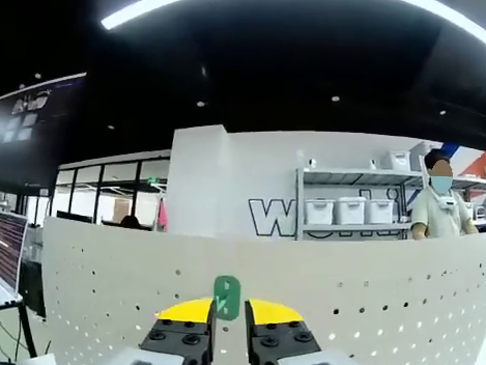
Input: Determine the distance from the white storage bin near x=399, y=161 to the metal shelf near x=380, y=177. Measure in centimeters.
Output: 31.0 centimetres
